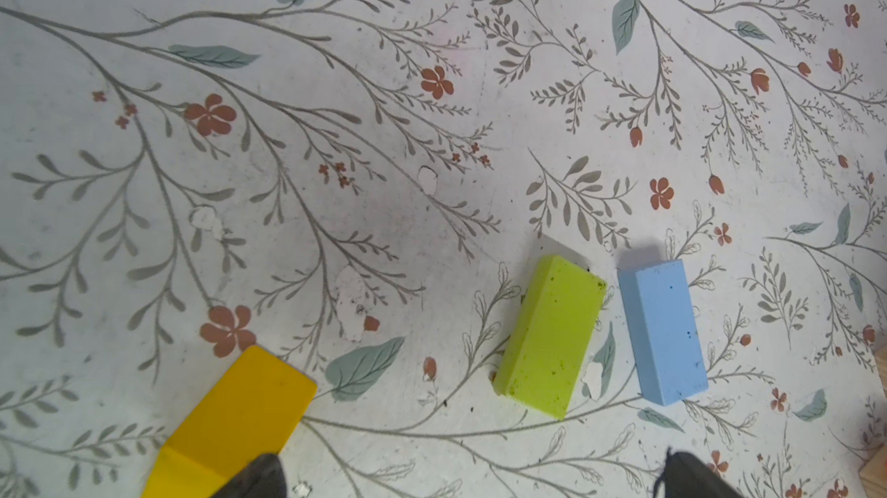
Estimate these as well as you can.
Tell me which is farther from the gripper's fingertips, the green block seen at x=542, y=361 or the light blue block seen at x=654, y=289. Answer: The light blue block.
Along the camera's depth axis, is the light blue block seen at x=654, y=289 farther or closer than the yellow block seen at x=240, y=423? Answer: Farther.
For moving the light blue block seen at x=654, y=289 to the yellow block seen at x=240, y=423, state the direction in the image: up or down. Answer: Down.
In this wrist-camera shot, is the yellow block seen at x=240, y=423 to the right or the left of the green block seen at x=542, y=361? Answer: Left.
